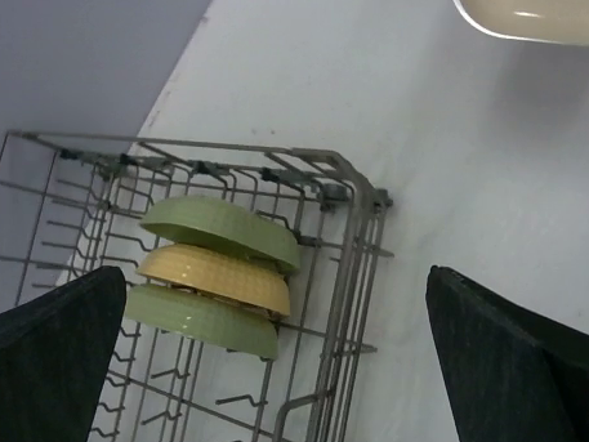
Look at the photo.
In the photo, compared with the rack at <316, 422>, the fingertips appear higher.
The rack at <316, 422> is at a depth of 35 cm.
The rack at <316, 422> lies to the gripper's right.
